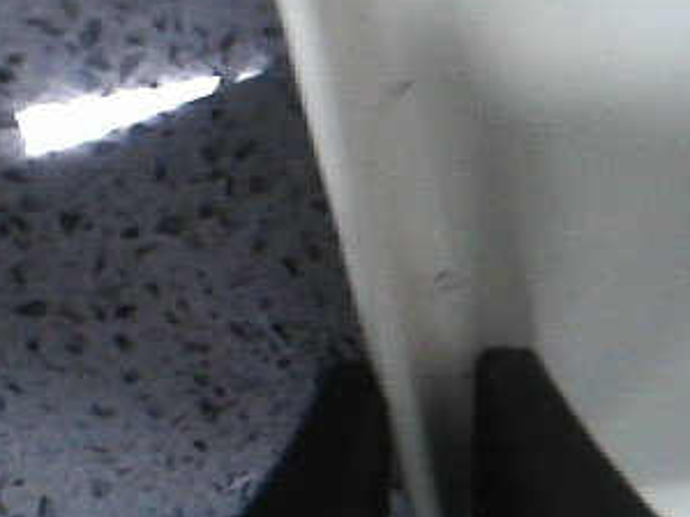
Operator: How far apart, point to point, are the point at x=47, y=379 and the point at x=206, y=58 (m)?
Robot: 0.040 meters or so.
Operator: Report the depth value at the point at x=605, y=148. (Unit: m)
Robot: That's 0.116 meters.
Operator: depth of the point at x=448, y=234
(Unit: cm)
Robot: Its depth is about 12.1 centimeters.
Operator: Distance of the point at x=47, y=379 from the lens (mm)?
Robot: 127 millimeters, roughly.
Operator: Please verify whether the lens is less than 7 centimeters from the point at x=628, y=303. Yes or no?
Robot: No
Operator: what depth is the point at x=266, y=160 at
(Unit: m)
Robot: 0.117 meters, roughly.
